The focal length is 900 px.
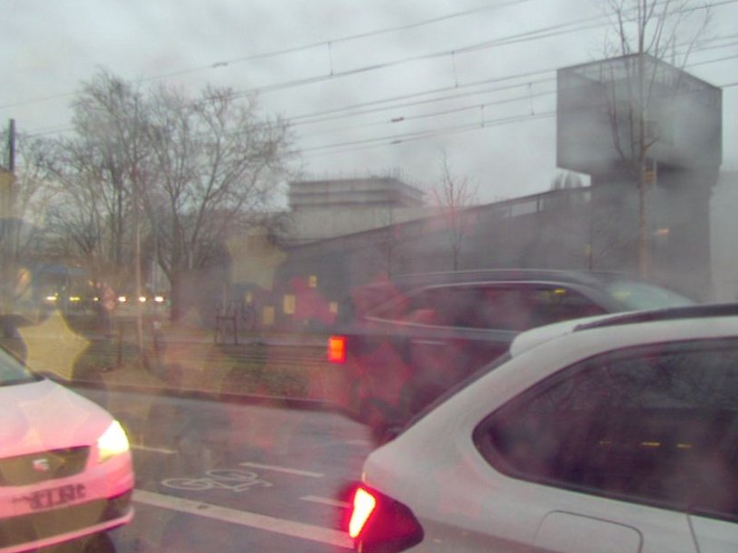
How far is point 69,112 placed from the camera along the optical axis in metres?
76.9

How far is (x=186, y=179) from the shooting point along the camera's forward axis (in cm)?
7338

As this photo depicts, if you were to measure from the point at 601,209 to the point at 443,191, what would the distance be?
19795 millimetres

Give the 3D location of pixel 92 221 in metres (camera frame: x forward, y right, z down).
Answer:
(71.66, -21.89, -4.22)

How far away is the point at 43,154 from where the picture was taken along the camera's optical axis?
239 feet

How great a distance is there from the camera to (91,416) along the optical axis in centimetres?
559

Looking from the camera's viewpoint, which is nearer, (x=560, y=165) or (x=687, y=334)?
(x=687, y=334)

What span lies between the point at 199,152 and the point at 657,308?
7272cm

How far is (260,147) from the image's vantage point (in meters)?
78.1

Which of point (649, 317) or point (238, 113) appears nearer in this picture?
point (649, 317)

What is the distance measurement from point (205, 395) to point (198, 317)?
5310 centimetres

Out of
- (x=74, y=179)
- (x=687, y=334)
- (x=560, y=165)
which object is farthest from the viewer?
(x=74, y=179)

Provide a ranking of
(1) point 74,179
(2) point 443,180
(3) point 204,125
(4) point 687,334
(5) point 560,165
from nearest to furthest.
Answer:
(4) point 687,334 → (2) point 443,180 → (5) point 560,165 → (1) point 74,179 → (3) point 204,125

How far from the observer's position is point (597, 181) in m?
47.5

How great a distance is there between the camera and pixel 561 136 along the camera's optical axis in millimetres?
45238

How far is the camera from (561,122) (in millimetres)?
45196

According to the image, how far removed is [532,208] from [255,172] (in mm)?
37149

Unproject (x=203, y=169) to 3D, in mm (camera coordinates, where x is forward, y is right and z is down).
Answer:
(72459, -13220, -8362)

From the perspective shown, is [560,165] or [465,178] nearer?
[465,178]

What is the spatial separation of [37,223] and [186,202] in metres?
13.0

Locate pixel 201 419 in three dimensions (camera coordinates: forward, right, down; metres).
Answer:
(11.34, -2.10, 1.74)

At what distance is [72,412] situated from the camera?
5431mm

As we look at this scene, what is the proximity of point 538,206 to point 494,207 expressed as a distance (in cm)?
275
